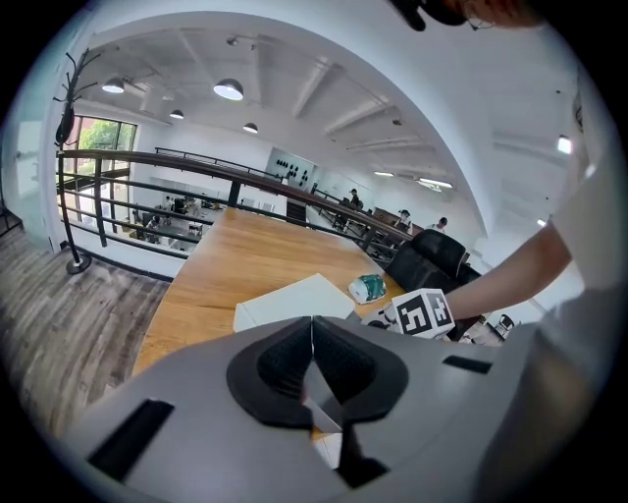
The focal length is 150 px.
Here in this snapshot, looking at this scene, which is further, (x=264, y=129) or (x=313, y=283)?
(x=264, y=129)

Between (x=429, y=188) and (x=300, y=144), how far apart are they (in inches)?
212.91

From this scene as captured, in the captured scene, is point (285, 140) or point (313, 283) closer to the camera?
point (313, 283)

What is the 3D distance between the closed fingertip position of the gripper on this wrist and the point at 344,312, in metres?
0.248

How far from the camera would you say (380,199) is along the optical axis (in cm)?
673.3

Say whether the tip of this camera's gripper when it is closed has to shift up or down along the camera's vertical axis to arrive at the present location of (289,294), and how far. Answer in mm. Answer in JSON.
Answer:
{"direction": "down", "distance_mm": 49}

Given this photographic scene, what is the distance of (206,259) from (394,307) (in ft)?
1.635

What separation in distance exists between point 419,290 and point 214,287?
432 millimetres

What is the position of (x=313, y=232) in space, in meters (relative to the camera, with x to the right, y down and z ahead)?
(0.003, -0.105, 1.044)

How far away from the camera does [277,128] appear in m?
4.677

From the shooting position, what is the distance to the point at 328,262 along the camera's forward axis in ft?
2.301

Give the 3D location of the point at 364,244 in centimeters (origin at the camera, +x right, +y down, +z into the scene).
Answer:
(54.2, -3.0, 150.1)

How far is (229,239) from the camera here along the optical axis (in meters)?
0.543

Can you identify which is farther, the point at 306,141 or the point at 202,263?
the point at 306,141

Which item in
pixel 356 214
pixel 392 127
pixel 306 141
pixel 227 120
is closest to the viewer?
pixel 356 214

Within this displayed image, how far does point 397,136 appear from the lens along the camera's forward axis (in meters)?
3.525

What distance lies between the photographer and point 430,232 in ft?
2.481

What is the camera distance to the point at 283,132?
4838 millimetres

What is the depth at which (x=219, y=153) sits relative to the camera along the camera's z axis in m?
4.589

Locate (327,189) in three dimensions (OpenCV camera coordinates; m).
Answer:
(0.680, -2.772, 6.759)

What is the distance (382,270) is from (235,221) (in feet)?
3.039

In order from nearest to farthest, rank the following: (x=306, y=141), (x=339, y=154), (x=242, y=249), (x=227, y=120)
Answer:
1. (x=242, y=249)
2. (x=227, y=120)
3. (x=306, y=141)
4. (x=339, y=154)

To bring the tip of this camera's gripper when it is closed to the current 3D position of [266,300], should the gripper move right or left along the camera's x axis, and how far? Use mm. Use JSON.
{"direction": "left", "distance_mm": 98}

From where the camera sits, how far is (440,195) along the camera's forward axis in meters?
4.312

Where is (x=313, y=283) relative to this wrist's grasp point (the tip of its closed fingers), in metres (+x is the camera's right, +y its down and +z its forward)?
(-0.007, 0.041, 0.264)

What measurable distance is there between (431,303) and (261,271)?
0.443m

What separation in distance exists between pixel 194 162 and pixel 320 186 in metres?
6.562
